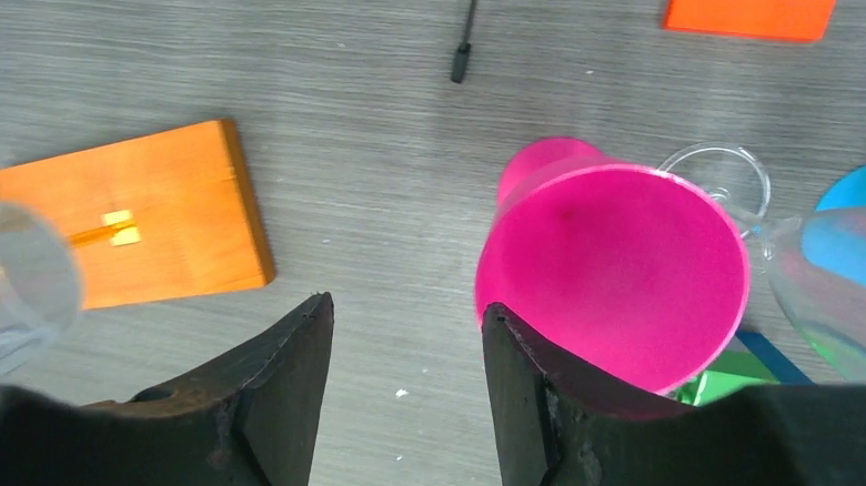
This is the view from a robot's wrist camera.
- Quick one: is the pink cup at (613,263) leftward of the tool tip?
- No.
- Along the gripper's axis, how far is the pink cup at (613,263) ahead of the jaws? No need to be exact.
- 4 centimeters.
